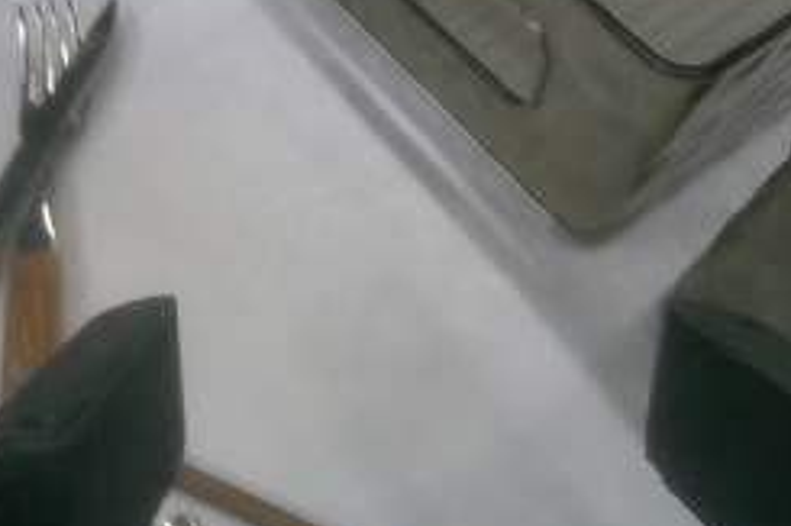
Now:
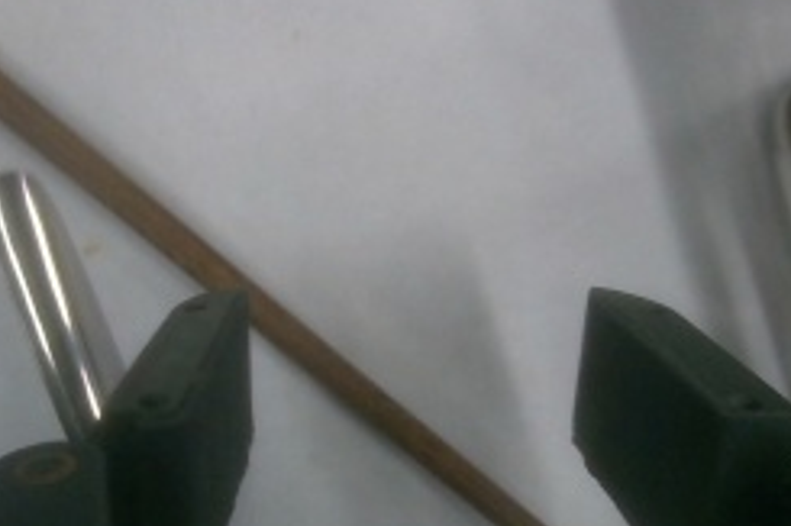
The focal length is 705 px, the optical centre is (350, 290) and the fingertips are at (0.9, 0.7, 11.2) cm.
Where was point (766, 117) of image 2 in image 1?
[651, 328]
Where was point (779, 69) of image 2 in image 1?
[647, 299]
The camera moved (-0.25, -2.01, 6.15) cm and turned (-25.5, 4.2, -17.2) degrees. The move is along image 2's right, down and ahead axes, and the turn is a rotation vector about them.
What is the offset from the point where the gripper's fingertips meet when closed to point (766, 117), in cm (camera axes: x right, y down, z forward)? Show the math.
In image 1: (651, 328)
Lens distortion: small
With the camera's turn undone = (651, 328) rotated by (25.5, -4.2, 17.2) degrees = (628, 94)
Shift in x = 628 - 766 = -138 px
Pixels from centre = 628 - 350 = 278 px
Depth = (focal length * move right - pixels from centre * move ahead) / shift = (705 * (-0.25) - 278 * 6.15) / (-138) = (-176.25 - 1709.7) / (-138) = -1885.95 / (-138) = 13.7 cm
Right of the camera = (x - centre x) * depth / focal length = (766 - 350) * 13.7 / 705 = 8.1 cm
Down from the camera = (y - centre y) * depth / focal length = (117 - 290) * 13.7 / 705 = -3.4 cm
From the fingertips = (right, down, depth) - fingertips = (8.1, -3.4, 13.7) - (0.9, 0.7, 11.2) = (7.2, -4.1, 2.5) cm
Between the fingers? no
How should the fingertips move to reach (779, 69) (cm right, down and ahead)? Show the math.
In image 1: (647, 299)
Lens distortion: small
With the camera's turn undone = (647, 299) rotated by (25.5, -4.2, 17.2) degrees = (638, 63)
Shift in x = 638 - 779 = -141 px
Pixels from centre = 638 - 350 = 288 px
Depth = (focal length * move right - pixels from centre * move ahead) / shift = (705 * (-0.25) - 288 * 6.15) / (-141) = (-176.25 - 1771.2) / (-141) = -1947.45 / (-141) = 13.8 cm
Right of the camera = (x - centre x) * depth / focal length = (779 - 350) * 13.8 / 705 = 8.4 cm
Down from the camera = (y - centre y) * depth / focal length = (69 - 290) * 13.8 / 705 = -4.3 cm
From the fingertips = (right, down, depth) - fingertips = (8.4, -4.3, 13.8) - (0.9, 0.7, 11.2) = (7.5, -5.0, 2.6) cm
Between the fingers? no
